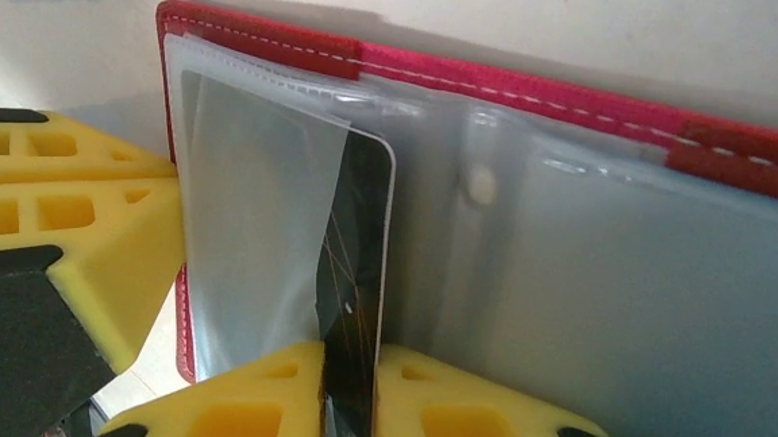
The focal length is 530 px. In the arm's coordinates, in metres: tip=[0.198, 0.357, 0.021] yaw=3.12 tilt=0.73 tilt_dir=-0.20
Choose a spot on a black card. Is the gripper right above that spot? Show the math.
Black card: pixel (365, 259)
Where the gripper would land: (350, 367)
Error right in the picture ~ 0.006 m
Error up in the picture ~ 0.025 m
Picture right, in the arm's axes = (cos(yaw), sin(yaw)) = (cos(3.12), sin(3.12)) = (-1.000, 0.022)
Picture up, in the arm's axes = (-sin(yaw), cos(yaw)) = (-0.022, -1.000)
Move = error right * picture right + error up * picture up = 0.006 * (-1.000, 0.022) + 0.025 * (-0.022, -1.000) = (-0.007, -0.025) m
Target = tip + move = (0.198, 0.357) + (-0.007, -0.025) = (0.191, 0.332) m
Distance to move = sqrt((-0.007)**2 + (-0.025)**2) = 0.026 m
Lined up (within 0.02 m)? 0.026 >= 0.02, so no
